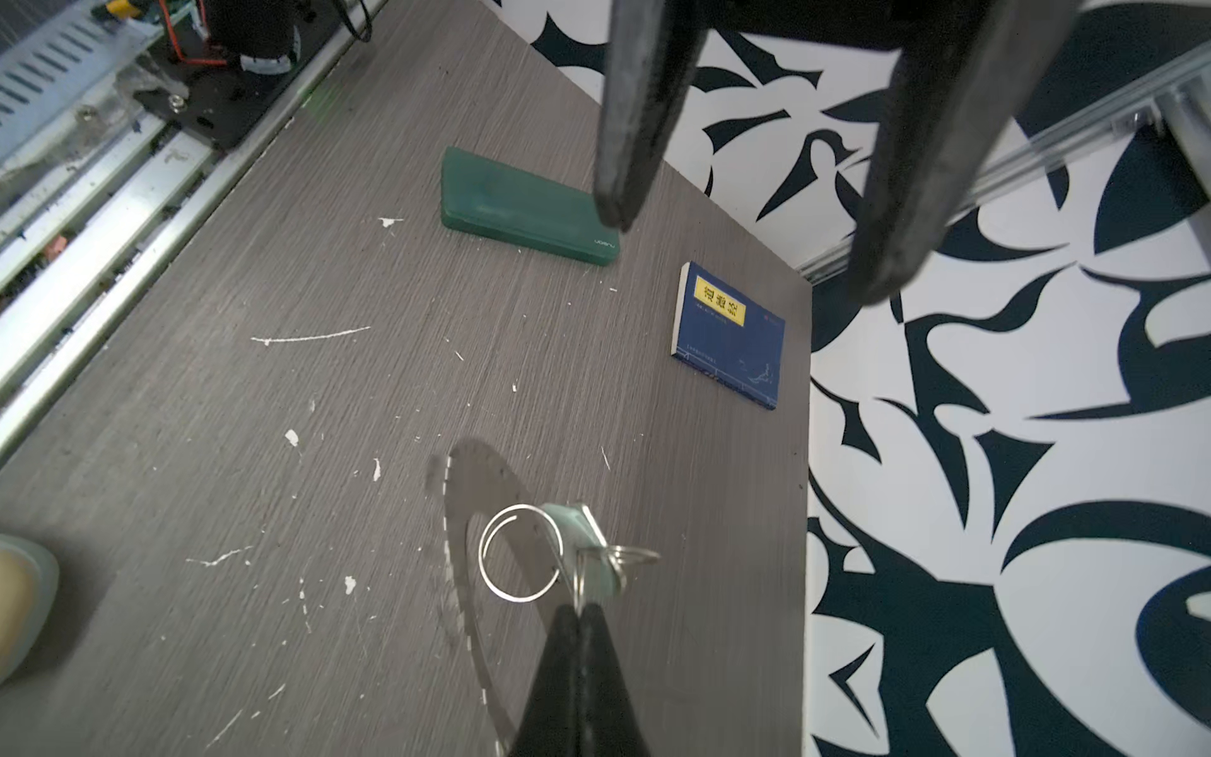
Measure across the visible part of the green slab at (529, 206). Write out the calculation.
Actual span ~ 7.7 cm
Edge pixels: (517, 245), (539, 177)
Span in the image = sqrt((539 - 517)**2 + (245 - 177)**2) = 71 px
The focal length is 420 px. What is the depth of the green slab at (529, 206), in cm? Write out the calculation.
Depth = focal length * actual span / span in the image = 420 * 7.7 / 71 = 45.5 cm
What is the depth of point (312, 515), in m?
0.298
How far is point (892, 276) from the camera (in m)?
0.065
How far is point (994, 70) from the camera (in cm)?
5.6
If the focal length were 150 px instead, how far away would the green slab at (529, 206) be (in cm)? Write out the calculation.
Depth = focal length * actual span / span in the image = 150 * 7.7 / 71 = 16.3 cm
